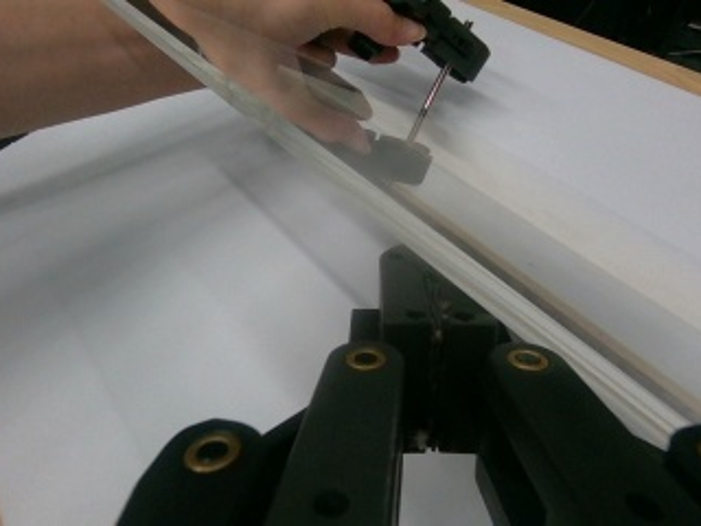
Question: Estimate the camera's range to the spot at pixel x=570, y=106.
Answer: 36.0cm.

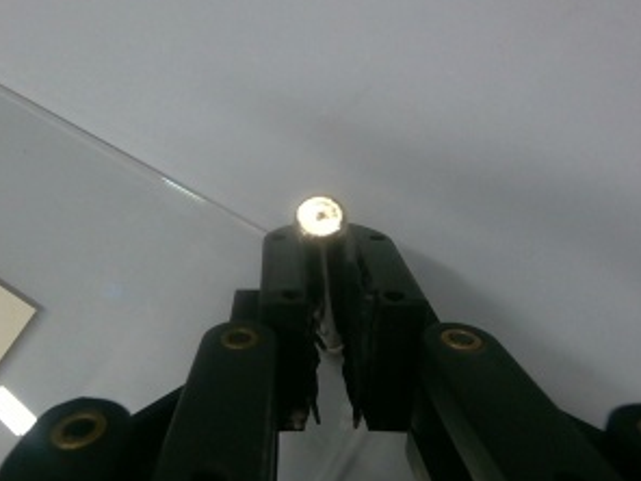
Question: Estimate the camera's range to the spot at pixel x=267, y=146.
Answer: 14.5cm.

